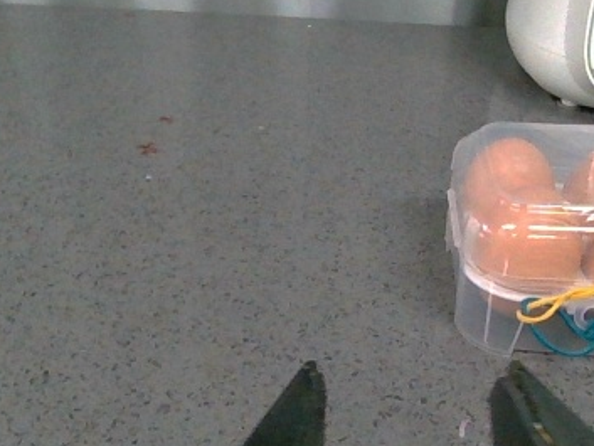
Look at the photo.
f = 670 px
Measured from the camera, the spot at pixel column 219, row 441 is 22.6 centimetres away.
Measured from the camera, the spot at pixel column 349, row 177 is 40.3 centimetres away.
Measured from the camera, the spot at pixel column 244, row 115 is 48.7 centimetres away.
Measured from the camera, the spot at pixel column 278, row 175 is 40.5 centimetres away.
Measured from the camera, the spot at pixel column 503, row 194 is 25.4 centimetres away.
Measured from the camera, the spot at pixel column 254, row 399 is 24.4 centimetres away.
